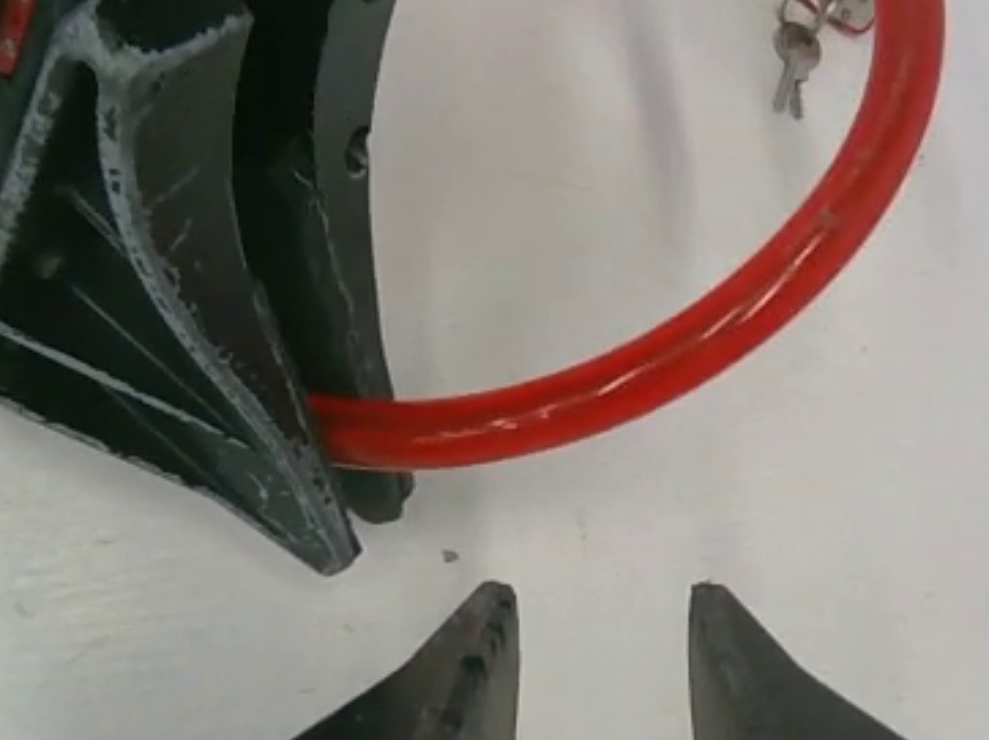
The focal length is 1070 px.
tool tip to the small key @ (796, 45), distance please
A rough figure will do.
249mm

